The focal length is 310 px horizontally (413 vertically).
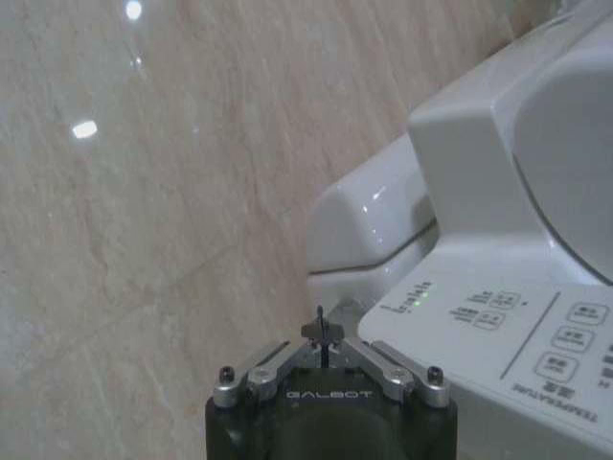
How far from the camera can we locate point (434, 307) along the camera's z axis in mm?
193

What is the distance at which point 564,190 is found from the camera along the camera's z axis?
0.17m

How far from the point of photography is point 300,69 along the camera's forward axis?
447mm

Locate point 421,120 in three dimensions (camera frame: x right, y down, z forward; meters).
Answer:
(0.084, -0.065, 0.233)

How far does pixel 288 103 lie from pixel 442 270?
28.6cm

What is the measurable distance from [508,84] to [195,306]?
313mm

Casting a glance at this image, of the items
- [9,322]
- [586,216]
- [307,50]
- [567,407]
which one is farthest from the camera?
[307,50]

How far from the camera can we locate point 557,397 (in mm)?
114

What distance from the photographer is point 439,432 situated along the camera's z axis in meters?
0.11

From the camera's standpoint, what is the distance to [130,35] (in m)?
0.36

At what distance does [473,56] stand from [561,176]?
55.4cm

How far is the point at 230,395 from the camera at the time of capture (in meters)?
0.11

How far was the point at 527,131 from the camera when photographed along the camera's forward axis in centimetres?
17.7

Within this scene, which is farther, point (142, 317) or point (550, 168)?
point (142, 317)

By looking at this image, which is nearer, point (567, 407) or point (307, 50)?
point (567, 407)

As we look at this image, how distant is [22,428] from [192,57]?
328 mm

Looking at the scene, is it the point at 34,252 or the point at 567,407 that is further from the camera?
the point at 34,252

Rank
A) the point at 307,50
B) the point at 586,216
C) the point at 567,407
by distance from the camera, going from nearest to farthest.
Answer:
1. the point at 567,407
2. the point at 586,216
3. the point at 307,50

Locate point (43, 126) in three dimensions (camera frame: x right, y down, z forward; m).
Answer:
(-0.265, -0.080, 0.306)

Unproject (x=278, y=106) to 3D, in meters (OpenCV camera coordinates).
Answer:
(-0.043, -0.130, 0.421)

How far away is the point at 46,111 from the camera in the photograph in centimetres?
30.9

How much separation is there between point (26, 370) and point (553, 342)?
1.258 feet

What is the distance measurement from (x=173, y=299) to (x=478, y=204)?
0.29m
